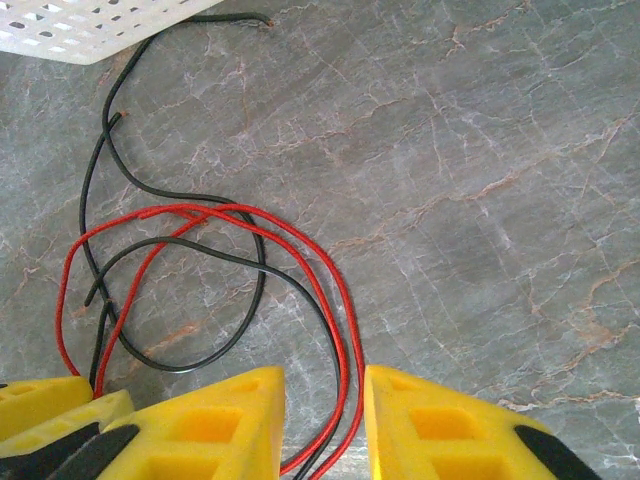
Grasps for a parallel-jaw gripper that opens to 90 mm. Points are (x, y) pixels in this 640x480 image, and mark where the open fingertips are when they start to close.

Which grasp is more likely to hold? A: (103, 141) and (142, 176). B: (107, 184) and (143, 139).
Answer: B

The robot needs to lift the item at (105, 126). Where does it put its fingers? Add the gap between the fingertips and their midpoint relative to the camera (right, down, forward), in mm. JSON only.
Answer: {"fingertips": [[104, 164], [135, 141]], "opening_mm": 27, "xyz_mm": [-121, -49, 230]}

